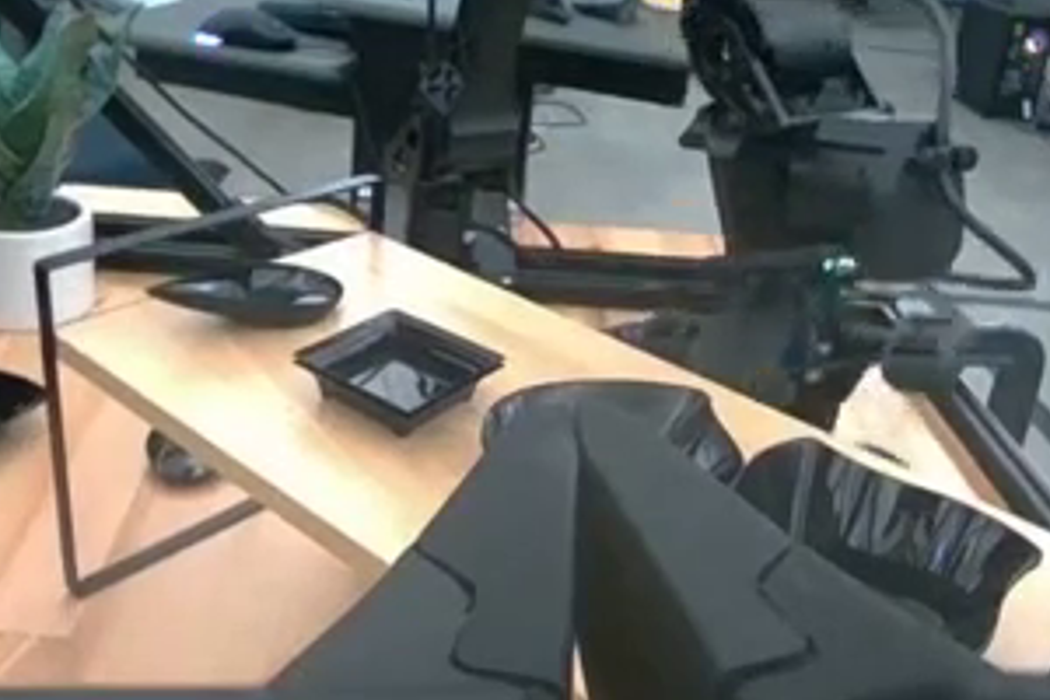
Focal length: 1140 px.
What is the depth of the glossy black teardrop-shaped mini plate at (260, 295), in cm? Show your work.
True size ≈ 8.2 cm
Edge pixels: (155, 295), (341, 295)
Size in pixels = 341 - 155 = 186 px
Distance = focal length × true size / size in pixels = 1140 × 8.2 / 186 = 50.3 cm
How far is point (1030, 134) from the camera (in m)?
4.60
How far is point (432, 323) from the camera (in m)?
0.50
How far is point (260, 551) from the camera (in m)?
0.60
